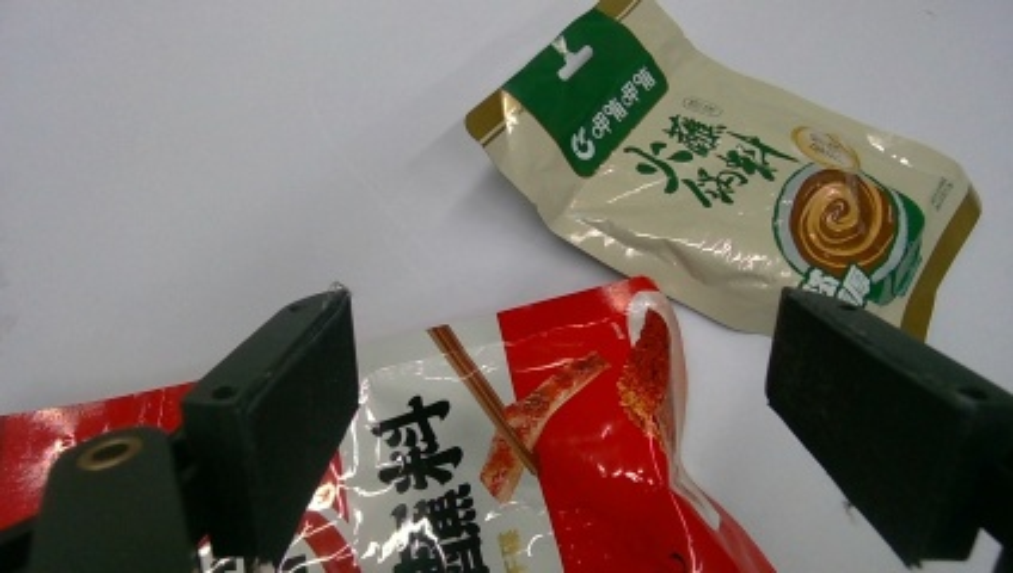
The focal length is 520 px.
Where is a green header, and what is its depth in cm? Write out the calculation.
Pixel: (579, 91)
Opposite edges: (549, 49), (629, 128)
Size in pixels = √((629 − 549)² + (128 − 49)²) = 112 px
Actual size ≈ 4.6 cm
Distance from the camera = focal length × actual size ÷ size in pixels = 520 × 4.6 ÷ 112 = 21.4 cm
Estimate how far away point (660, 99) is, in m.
0.229
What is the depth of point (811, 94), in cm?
23.3
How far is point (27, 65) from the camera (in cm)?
24.3
